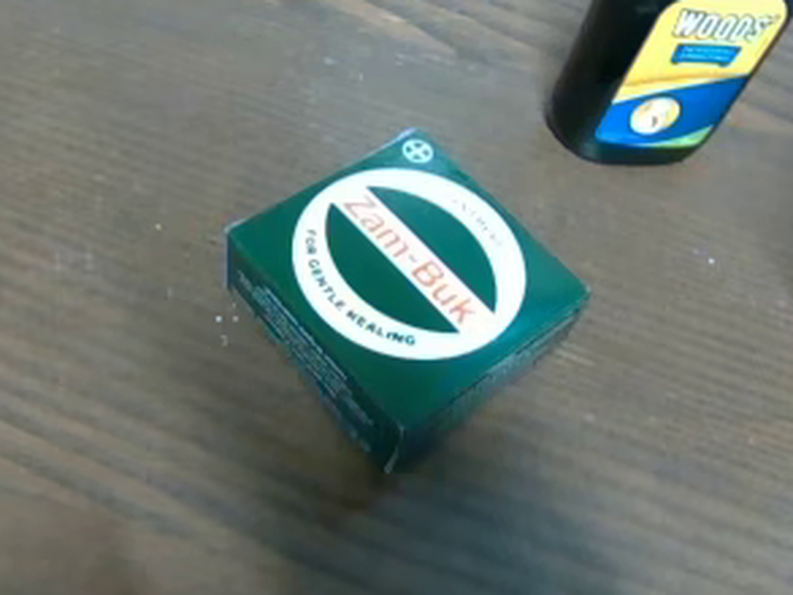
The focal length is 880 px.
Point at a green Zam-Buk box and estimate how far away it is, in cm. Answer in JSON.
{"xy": [401, 285], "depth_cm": 20.6}
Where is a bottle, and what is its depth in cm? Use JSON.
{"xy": [694, 4], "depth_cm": 22.1}
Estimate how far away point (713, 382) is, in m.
0.234
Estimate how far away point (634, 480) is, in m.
0.216
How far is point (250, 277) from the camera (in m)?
0.210
